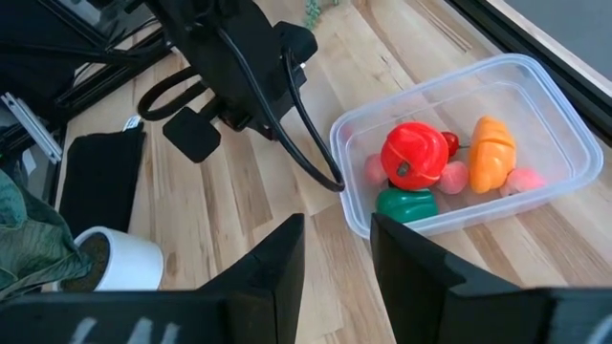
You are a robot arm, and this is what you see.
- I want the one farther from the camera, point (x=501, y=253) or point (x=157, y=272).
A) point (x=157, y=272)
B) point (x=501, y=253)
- A)
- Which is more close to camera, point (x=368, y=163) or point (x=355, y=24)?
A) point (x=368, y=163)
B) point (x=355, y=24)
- A)
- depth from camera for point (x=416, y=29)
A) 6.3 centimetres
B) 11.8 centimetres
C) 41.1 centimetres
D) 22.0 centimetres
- C)
